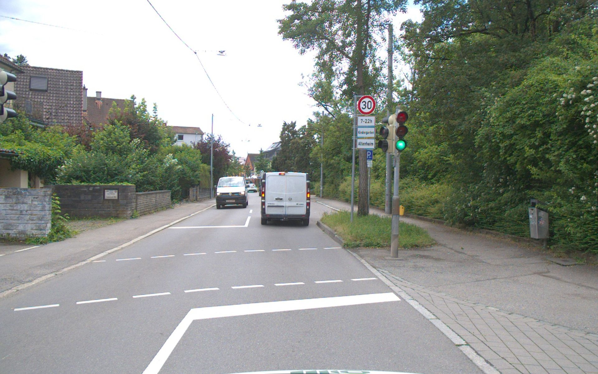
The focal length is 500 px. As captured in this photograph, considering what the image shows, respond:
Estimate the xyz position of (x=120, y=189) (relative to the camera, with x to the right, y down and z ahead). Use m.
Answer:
(-7.36, 0.20, 20.16)

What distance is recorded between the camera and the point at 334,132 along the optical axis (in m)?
47.9

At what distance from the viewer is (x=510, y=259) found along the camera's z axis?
35.3 feet

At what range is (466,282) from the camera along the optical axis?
843 cm

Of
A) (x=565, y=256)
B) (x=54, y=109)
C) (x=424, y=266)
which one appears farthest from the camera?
(x=54, y=109)

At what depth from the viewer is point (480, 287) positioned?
8.07 metres

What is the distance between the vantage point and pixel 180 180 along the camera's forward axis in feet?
129

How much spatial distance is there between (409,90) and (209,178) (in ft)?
66.6

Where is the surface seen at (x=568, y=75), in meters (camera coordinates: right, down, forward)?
(5.43, -2.12, 10.32)

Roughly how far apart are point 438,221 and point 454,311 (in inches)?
518

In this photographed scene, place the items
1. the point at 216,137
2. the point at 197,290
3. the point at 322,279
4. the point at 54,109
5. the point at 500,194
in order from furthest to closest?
the point at 216,137, the point at 54,109, the point at 500,194, the point at 322,279, the point at 197,290

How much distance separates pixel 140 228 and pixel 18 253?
6.41 m

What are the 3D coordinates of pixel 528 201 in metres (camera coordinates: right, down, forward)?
(5.74, 0.43, 12.84)

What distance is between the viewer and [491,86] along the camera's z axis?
51.1ft

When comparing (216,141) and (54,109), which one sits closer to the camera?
(54,109)

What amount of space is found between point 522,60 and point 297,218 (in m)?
8.80

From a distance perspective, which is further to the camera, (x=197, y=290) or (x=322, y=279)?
(x=322, y=279)

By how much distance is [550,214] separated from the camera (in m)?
11.5

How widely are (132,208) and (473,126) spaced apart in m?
13.6

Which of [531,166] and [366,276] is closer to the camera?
[366,276]

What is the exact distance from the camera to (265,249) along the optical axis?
12315 mm

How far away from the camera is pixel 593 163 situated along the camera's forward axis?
10240 mm

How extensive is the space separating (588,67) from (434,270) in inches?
191
